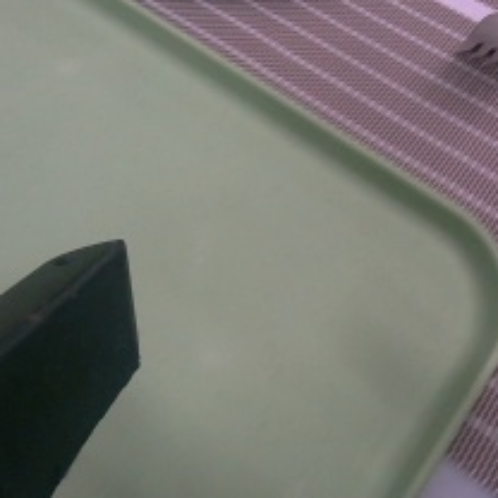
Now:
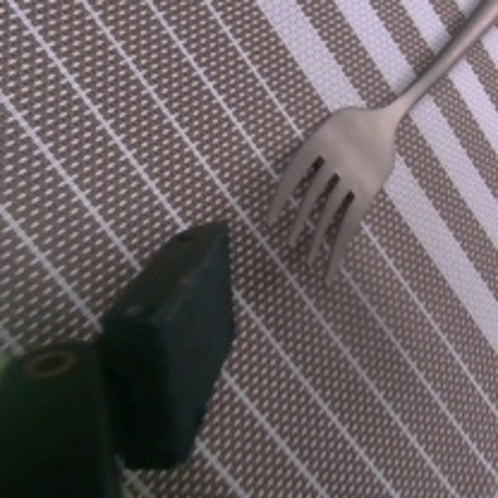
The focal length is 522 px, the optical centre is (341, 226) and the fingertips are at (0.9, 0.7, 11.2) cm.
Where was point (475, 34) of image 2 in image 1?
out of view
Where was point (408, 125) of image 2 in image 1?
out of view
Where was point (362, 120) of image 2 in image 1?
out of view
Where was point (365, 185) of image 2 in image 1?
out of view
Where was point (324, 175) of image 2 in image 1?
[485, 49]
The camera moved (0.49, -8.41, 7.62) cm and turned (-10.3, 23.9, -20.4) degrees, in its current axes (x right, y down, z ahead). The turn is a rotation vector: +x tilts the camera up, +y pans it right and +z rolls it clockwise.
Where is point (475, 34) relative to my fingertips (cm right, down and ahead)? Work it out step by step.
In image 1: out of view, so can't triangulate
Depth by eye: about 16.1 cm
Right of the camera = (x - centre x) * depth / focal length = (475 - 341) * 16.1 / 522 = 4.1 cm
Down from the camera = (y - centre y) * depth / focal length = (34 - 226) * 16.1 / 522 = -5.9 cm
From the fingertips = (right, down, depth) - fingertips = (4.1, -5.9, 16.1) - (0.9, 0.7, 11.2) = (3.2, -6.6, 4.9) cm
Between the fingers? no
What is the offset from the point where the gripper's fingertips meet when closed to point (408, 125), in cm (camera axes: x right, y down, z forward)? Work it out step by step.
In image 1: out of view, so can't triangulate
Depth by eye: about 14.8 cm
Right of the camera = (x - centre x) * depth / focal length = (408 - 341) * 14.8 / 522 = 1.9 cm
Down from the camera = (y - centre y) * depth / focal length = (125 - 226) * 14.8 / 522 = -2.9 cm
From the fingertips = (right, down, depth) - fingertips = (1.9, -2.9, 14.8) - (0.9, 0.7, 11.2) = (1.0, -3.6, 3.6) cm
Between the fingers? no
